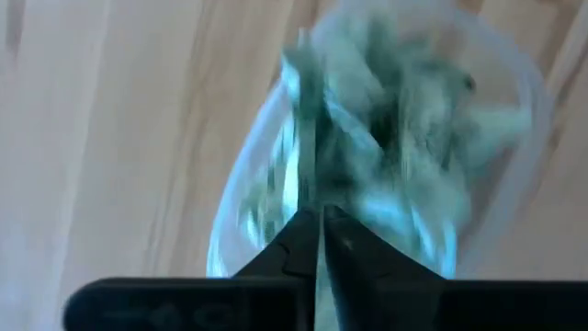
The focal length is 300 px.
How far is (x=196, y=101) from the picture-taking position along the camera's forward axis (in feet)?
0.52

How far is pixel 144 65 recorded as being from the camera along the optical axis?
15.6cm

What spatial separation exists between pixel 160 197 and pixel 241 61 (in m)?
0.09

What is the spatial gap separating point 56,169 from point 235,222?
10.6cm

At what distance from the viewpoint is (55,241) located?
17.3cm

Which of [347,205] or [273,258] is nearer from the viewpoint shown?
[273,258]

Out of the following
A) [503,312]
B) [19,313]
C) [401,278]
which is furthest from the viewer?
[19,313]

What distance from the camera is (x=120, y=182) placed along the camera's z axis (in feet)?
0.55

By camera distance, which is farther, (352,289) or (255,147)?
(255,147)

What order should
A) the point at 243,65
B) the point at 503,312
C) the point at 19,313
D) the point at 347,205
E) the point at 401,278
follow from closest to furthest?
the point at 503,312 < the point at 401,278 < the point at 347,205 < the point at 243,65 < the point at 19,313

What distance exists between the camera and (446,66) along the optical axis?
14.5cm

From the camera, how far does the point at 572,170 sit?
15.3 centimetres

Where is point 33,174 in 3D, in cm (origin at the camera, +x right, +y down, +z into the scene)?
(-15.0, 0.3, 16.8)

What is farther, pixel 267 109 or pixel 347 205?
pixel 267 109

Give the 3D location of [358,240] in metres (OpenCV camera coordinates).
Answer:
(0.016, 0.018, 0.077)

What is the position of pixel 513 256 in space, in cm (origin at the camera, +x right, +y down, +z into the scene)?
(11.9, 4.8, 16.2)

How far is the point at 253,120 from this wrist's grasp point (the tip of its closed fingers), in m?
0.07

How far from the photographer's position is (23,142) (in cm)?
16.5

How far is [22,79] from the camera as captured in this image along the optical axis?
160 millimetres

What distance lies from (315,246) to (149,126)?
0.13 metres

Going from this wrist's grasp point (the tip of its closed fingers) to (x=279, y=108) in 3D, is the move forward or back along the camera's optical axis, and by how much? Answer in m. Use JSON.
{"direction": "forward", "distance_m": 0.046}

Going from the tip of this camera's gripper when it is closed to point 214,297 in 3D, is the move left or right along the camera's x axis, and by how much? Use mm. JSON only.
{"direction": "left", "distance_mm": 20}

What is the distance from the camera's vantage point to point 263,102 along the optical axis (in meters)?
0.16

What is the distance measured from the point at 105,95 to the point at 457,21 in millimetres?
186

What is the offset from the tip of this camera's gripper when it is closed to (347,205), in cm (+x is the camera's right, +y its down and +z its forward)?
(1.0, -0.4, 0.8)

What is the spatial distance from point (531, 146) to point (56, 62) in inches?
10.02
